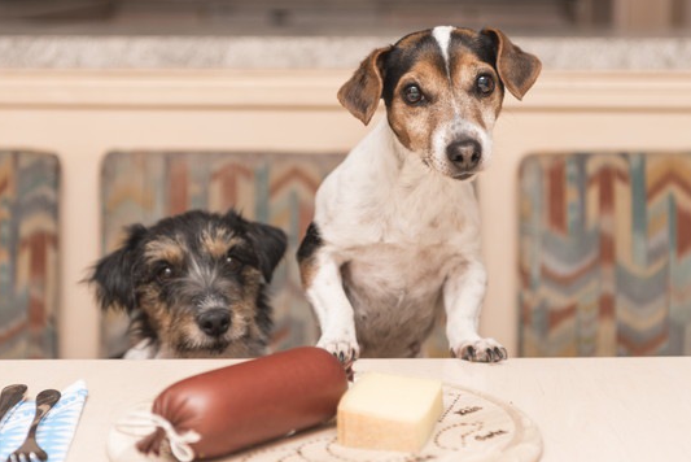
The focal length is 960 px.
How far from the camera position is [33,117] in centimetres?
191

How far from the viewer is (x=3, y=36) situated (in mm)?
1931

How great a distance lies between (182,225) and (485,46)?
58 cm

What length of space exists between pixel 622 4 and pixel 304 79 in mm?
1978

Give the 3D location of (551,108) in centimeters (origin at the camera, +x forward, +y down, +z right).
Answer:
(189, -24, 41)

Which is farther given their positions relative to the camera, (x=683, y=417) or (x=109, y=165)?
(x=109, y=165)

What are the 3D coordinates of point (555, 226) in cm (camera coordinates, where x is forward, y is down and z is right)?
(184, -1, 40)

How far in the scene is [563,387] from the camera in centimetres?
110

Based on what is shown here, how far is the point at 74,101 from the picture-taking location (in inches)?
74.5

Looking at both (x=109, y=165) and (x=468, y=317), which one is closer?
(x=468, y=317)

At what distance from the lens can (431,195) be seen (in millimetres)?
1271

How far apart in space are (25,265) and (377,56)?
0.97m

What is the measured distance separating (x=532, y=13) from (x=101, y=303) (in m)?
2.83

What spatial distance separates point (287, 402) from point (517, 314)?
1.08m

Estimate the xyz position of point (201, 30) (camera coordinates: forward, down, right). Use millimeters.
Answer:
(2125, -441, -317)

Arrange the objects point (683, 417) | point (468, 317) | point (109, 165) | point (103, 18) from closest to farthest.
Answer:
point (683, 417)
point (468, 317)
point (109, 165)
point (103, 18)

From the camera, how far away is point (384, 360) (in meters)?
1.21

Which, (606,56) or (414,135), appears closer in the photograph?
(414,135)

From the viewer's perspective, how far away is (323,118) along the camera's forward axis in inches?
74.7

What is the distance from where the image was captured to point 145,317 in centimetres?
150

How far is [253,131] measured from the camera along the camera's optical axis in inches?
75.4

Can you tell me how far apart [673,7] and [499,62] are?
2370mm

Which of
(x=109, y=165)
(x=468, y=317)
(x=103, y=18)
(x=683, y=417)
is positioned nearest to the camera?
(x=683, y=417)
